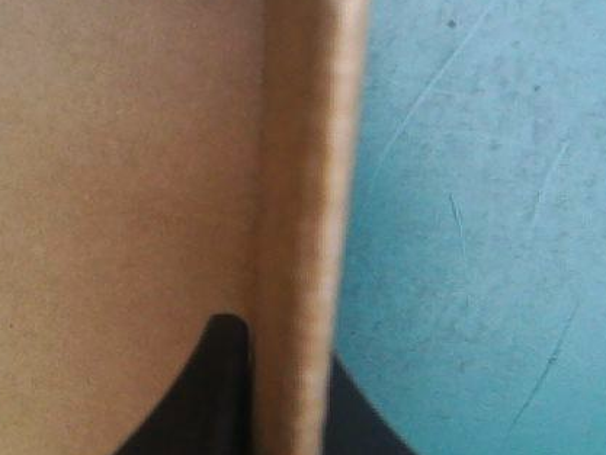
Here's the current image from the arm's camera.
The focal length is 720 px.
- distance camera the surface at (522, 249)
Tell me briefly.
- The distance between the lens and the surface at (522, 249) is 21.9 centimeters.
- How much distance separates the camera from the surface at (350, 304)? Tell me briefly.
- The surface at (350, 304) lies at roughly 22.3 centimeters from the camera.
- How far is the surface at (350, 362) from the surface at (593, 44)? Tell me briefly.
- From the surface at (350, 362) to the surface at (593, 44) it is 11.7 centimeters.
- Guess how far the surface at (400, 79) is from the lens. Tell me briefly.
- The surface at (400, 79) has a depth from the camera of 21.1 centimeters.
